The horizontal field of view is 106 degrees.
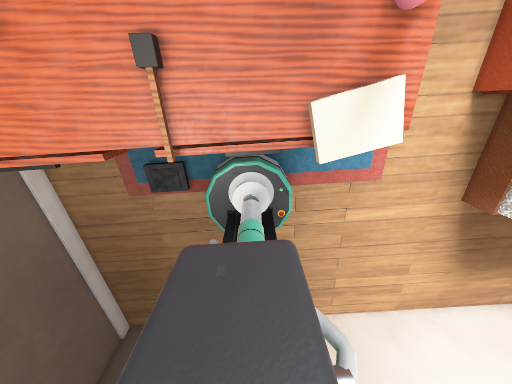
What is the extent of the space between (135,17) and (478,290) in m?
3.277

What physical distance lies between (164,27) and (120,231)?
161.8cm

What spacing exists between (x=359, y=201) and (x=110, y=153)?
1.562 m

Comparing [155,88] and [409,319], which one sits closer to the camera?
[155,88]

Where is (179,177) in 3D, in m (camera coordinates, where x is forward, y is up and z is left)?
(1.290, 0.097, 0.512)

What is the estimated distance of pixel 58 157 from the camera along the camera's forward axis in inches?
21.87

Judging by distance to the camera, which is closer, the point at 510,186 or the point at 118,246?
the point at 510,186

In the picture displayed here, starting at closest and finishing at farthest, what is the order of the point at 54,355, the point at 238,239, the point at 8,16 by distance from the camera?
the point at 238,239, the point at 8,16, the point at 54,355

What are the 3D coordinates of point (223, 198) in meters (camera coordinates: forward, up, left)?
(1.189, -0.040, 0.201)

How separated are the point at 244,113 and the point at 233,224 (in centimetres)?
71.8

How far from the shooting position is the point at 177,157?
1310 mm

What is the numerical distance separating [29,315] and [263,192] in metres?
1.963

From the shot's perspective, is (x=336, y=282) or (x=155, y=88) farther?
(x=336, y=282)

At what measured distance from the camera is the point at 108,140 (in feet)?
1.697

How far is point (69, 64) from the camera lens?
1.458 feet

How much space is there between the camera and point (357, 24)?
42.5 cm

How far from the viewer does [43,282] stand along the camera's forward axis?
1.321 meters

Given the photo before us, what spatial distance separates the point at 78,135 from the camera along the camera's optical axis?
0.510m

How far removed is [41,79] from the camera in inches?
17.94

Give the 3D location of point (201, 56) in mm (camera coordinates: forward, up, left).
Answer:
(443, 312, 125)

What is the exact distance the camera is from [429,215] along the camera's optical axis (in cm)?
157.2

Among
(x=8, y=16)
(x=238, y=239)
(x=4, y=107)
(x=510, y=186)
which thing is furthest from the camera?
(x=510, y=186)

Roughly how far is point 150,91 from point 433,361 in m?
2.753
